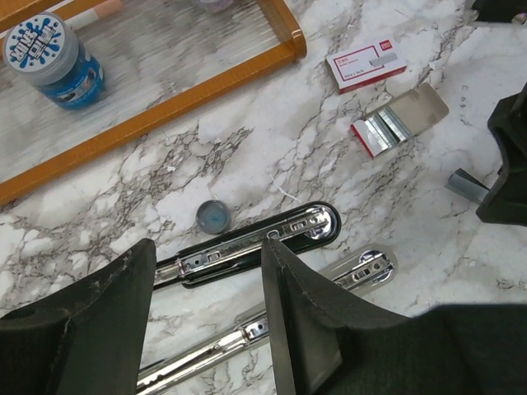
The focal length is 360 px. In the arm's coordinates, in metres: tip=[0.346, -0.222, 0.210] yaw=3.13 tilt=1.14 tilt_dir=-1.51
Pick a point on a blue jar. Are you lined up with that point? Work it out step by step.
Blue jar: pixel (48, 57)
Spot straight below the gripper: (247, 275)
Offset right in the image ≈ -0.163 m
Offset up in the image ≈ 0.183 m
Image right, in the arm's axes = (cos(yaw), sin(yaw)) = (cos(3.13), sin(3.13)) = (-1.000, 0.012)
Image up, in the arm's axes = (-sin(yaw), cos(yaw)) = (-0.012, -1.000)
Move = offset right · image right + offset up · image up = -0.163 · (-1.000, 0.012) + 0.183 · (-0.012, -1.000) = (0.161, -0.185) m
New position = tip + move = (0.346, -0.222) + (0.161, -0.185) = (0.507, -0.407) m
Distance to move = √(0.161² + (-0.185)²) = 0.245 m
Lined up (within 0.02 m)? 0.245 ≥ 0.02, so no
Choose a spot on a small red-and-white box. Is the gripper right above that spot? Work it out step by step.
Small red-and-white box: pixel (373, 61)
Spot straight below the gripper: (247, 275)
Offset right in the image ≈ 0.130 m
Offset up in the image ≈ 0.204 m
Image right, in the arm's axes = (cos(yaw), sin(yaw)) = (cos(3.13), sin(3.13)) = (-1.000, 0.012)
Image up, in the arm's axes = (-sin(yaw), cos(yaw)) = (-0.012, -1.000)
Move = offset right · image right + offset up · image up = 0.130 · (-1.000, 0.012) + 0.204 · (-0.012, -1.000) = (-0.132, -0.202) m
New position = tip + move = (0.346, -0.222) + (-0.132, -0.202) = (0.214, -0.424) m
Distance to move = √((-0.132)² + (-0.202)²) = 0.241 m
Lined up (within 0.02 m)? 0.241 ≥ 0.02, so no
